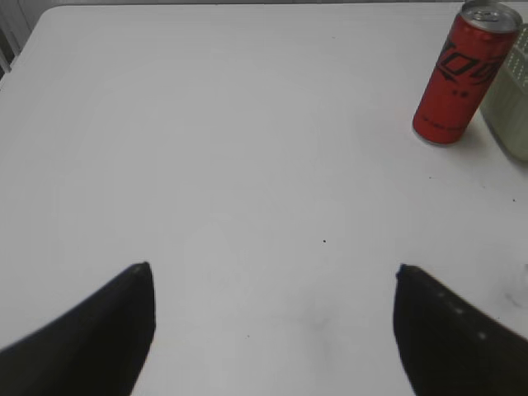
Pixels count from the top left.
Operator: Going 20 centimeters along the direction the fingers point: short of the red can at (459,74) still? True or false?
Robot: True
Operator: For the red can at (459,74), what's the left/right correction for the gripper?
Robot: Right 19.0 centimeters
